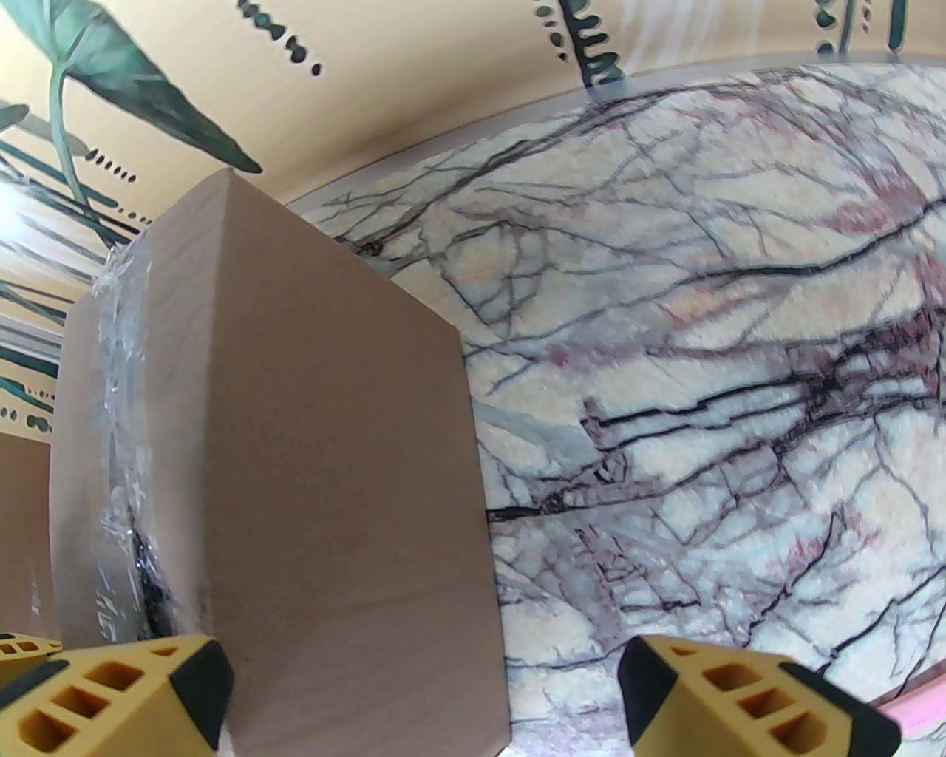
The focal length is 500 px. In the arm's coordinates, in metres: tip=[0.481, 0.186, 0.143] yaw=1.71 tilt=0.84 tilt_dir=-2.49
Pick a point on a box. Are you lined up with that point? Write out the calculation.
Box: at (290, 421)
Spot straight below the gripper: (581, 549)
Error right in the image ≈ -0.054 m
Error up in the image ≈ 0.048 m
Image right, in the arm's axes = (cos(yaw), sin(yaw)) = (cos(1.71), sin(1.71)) = (-0.139, 0.990)
Image up, in the arm's axes = (-sin(yaw), cos(yaw)) = (-0.990, -0.139)
Move = error right × image right + error up × image up = -0.054 × (-0.139, 0.990) + 0.048 × (-0.990, -0.139) = (-0.040, -0.060) m
Target = tip + move = (0.481, 0.186) + (-0.040, -0.060) = (0.441, 0.126) m
Length of the move = √((-0.040)² + (-0.060)²) = 0.072 m
Lined up (within 0.02 m)? 0.072 ≥ 0.02, so no
